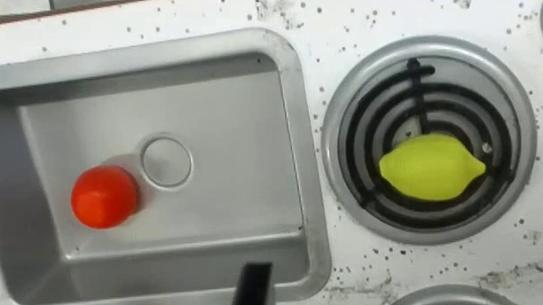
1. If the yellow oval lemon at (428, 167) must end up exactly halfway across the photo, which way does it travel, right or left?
left
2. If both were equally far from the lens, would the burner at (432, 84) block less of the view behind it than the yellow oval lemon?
no
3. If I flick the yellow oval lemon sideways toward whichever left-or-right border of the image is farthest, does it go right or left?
left
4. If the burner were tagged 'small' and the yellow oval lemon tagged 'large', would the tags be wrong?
yes
